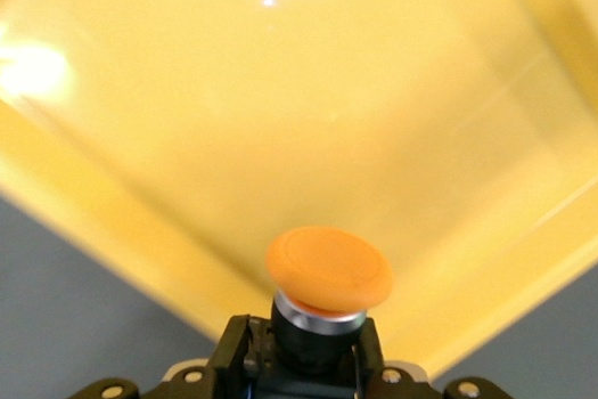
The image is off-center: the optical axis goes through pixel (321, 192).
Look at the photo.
Report the vector from the camera to the orange-yellow button as three numbers in centimetres, with axes x right, y down, z forward.
Answer: 0.1, 2.3, 13.4
